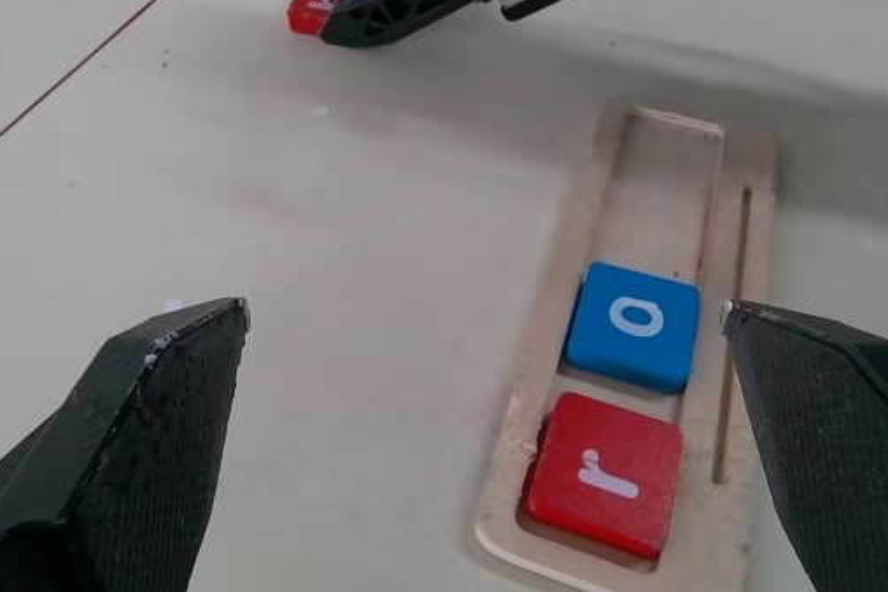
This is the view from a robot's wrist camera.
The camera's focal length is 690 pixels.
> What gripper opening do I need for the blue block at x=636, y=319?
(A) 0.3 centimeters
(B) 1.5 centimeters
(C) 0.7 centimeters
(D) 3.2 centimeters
(D)
